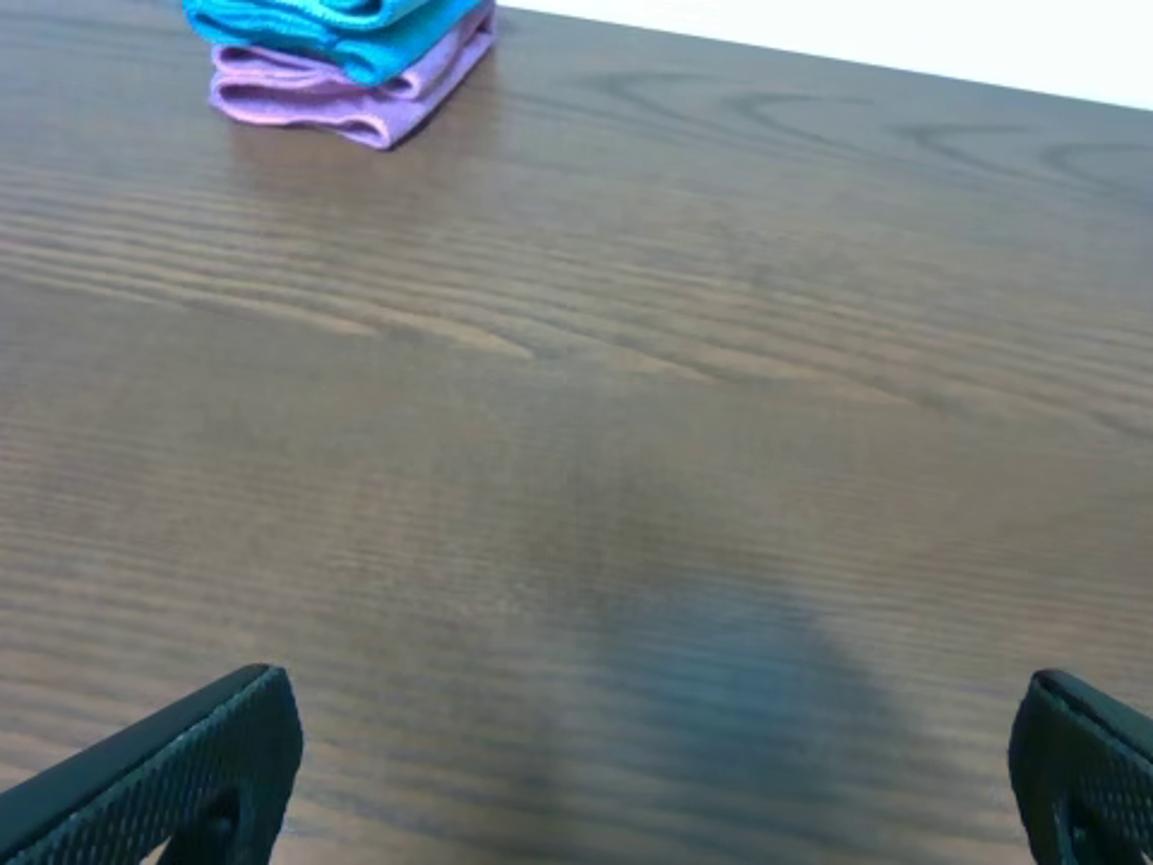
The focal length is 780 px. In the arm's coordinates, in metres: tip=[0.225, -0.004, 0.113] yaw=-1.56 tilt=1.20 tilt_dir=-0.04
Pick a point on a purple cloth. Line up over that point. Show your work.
Purple cloth: at (277, 87)
Where the gripper would land: below the picture
Offset right in the picture ~ -0.176 m
Offset up in the picture ~ 0.345 m
Picture right, in the arm's axes = (cos(yaw), sin(yaw)) = (cos(-1.56), sin(-1.56)) = (0.011, -1.000)
Picture up, in the arm's axes = (-sin(yaw), cos(yaw)) = (1.000, 0.011)
Move = offset right * picture right + offset up * picture up = -0.176 * (0.011, -1.000) + 0.345 * (1.000, 0.011) = (0.343, 0.180) m
New position = tip + move = (0.225, -0.004) + (0.343, 0.180) = (0.568, 0.176) m
Length of the move = sqrt(0.343**2 + 0.180**2) = 0.387 m
Lined up before the move (within 0.02 m)? 0.387 >= 0.02, so no
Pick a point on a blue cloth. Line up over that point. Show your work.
Blue cloth: at (373, 56)
Where the gripper would land: below the picture
Offset right in the picture ~ -0.127 m
Offset up in the picture ~ 0.348 m
Picture right, in the arm's axes = (cos(yaw), sin(yaw)) = (cos(-1.56), sin(-1.56)) = (0.011, -1.000)
Picture up, in the arm's axes = (-sin(yaw), cos(yaw)) = (1.000, 0.011)
Move = offset right * picture right + offset up * picture up = -0.127 * (0.011, -1.000) + 0.348 * (1.000, 0.011) = (0.347, 0.131) m
New position = tip + move = (0.225, -0.004) + (0.347, 0.131) = (0.572, 0.127) m
Length of the move = sqrt(0.347**2 + 0.131**2) = 0.371 m
Lined up before the move (within 0.02 m)? 0.371 >= 0.02, so no
